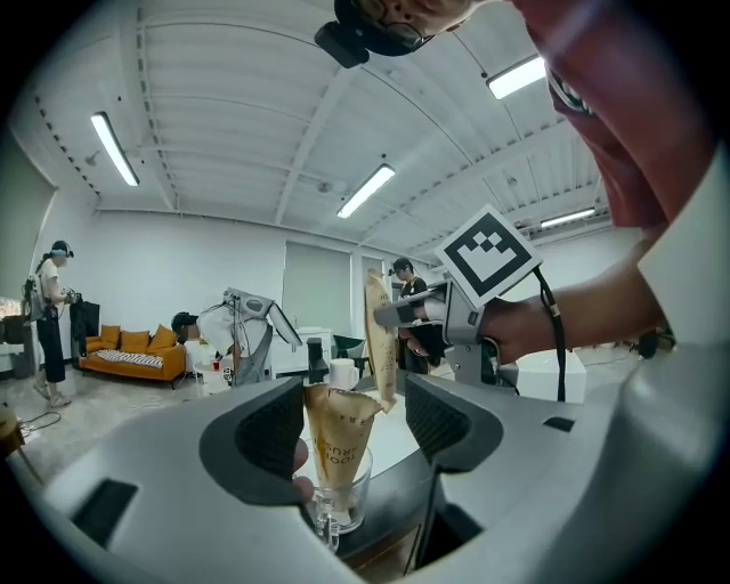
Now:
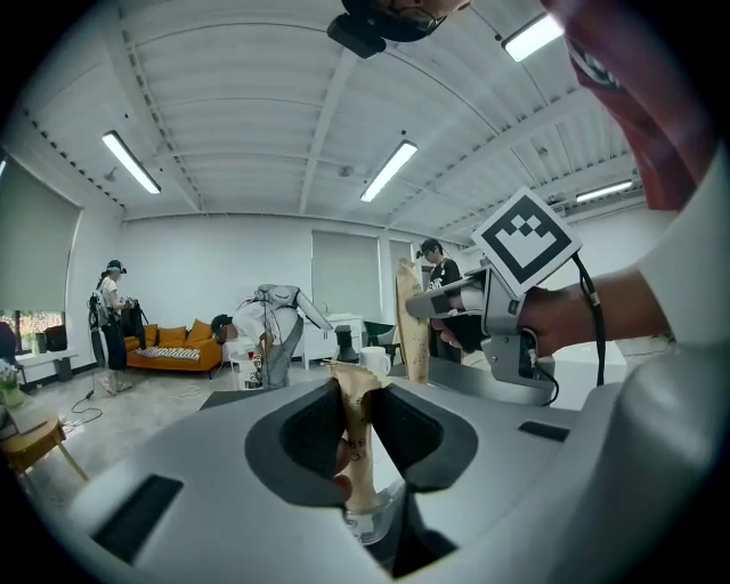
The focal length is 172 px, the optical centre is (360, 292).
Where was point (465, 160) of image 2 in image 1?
[439, 186]
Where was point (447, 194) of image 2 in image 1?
[419, 216]
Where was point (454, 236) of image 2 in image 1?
[424, 256]
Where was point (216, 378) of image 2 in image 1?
[179, 388]
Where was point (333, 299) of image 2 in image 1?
[304, 312]
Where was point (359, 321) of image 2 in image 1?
[329, 334]
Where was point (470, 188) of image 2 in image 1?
[441, 212]
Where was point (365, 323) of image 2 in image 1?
[335, 337]
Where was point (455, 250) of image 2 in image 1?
[424, 269]
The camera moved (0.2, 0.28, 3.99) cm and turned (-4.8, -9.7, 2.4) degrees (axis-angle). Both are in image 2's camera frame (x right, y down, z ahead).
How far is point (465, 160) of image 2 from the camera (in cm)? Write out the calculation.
In image 1: (439, 186)
Lens distortion: too large to triangulate
Estimated depth ≈ 173.2 cm
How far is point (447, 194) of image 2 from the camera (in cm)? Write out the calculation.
In image 1: (419, 216)
Lens distortion: too large to triangulate
Estimated depth ≈ 262.8 cm
